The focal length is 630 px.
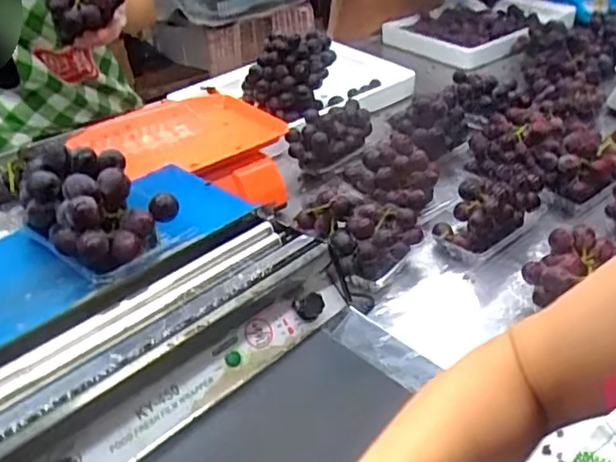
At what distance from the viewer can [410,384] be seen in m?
0.543

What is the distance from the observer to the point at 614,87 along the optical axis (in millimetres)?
1117

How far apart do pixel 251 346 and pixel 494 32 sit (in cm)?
107.0

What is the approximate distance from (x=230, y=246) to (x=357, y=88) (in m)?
0.669

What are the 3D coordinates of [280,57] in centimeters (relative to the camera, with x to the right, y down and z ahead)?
(-4.7, -29.6, 107.5)

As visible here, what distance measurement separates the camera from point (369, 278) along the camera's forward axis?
79.8 centimetres

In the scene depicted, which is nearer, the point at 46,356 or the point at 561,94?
the point at 46,356

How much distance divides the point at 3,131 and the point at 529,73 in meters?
0.985

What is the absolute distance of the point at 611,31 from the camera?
124.8 cm

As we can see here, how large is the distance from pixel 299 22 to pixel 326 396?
73.51 inches

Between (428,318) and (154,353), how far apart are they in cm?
40.2

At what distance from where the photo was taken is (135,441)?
19.50 inches

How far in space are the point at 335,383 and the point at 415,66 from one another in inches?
35.15

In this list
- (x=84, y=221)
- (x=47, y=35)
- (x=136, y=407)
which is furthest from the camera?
(x=47, y=35)

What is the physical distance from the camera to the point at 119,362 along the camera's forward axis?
49.5 centimetres

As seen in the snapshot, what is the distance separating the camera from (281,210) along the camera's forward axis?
3.136 ft

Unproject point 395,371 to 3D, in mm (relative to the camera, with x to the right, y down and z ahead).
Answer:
(78, 125, 556)

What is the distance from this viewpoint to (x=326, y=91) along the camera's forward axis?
1.153 meters

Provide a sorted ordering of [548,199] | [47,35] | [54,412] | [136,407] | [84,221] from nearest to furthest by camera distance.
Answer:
[54,412]
[136,407]
[84,221]
[548,199]
[47,35]

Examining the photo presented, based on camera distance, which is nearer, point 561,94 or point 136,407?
point 136,407

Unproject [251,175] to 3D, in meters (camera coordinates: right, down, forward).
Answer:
(-0.083, -0.083, 0.939)

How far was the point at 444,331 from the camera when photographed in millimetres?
779

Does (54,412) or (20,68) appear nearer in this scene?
(54,412)
